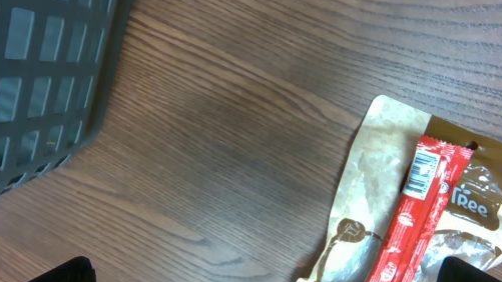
Compared with the fingertips, the red stick pack sits off to the side by 12.2 cm to the right.
The depth of the red stick pack is 21.5 cm.
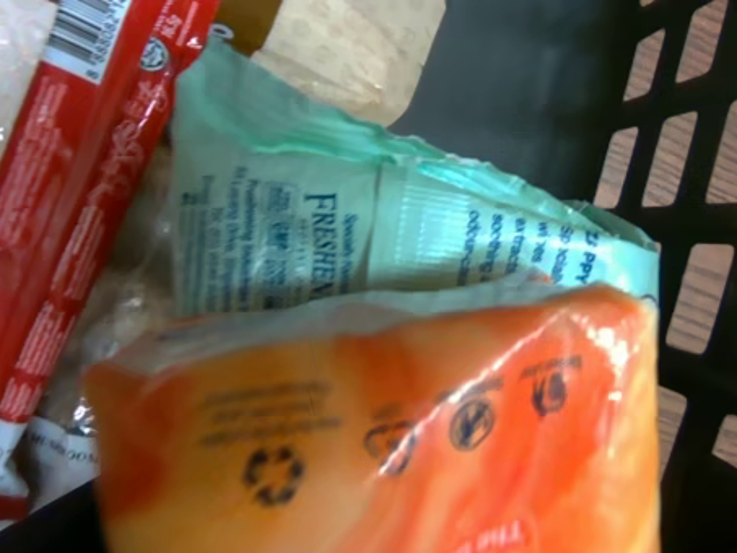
Compared with the fingertips, the packet at (365,438) sits off to the side by 0.3 cm to the left.
The depth of the packet at (365,438) is 4.6 cm.
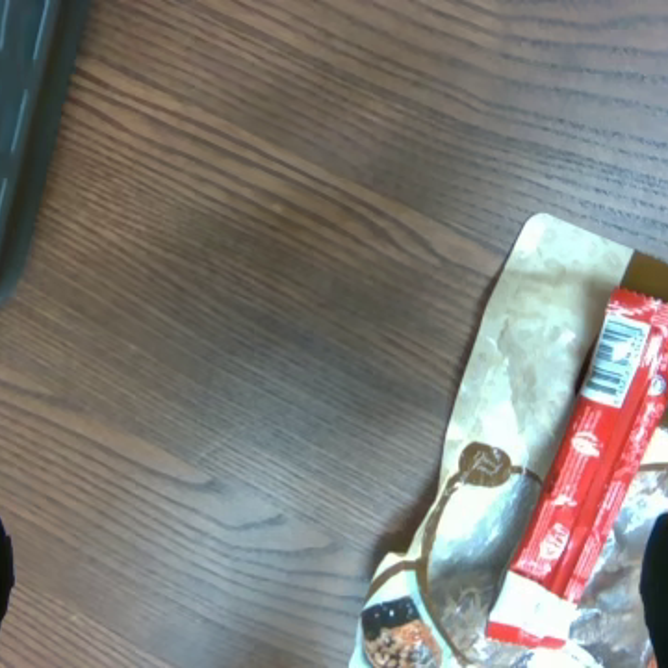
Compared with the fingertips, the red stick pack sits off to the side by 12.1 cm to the right.
The depth of the red stick pack is 21.6 cm.
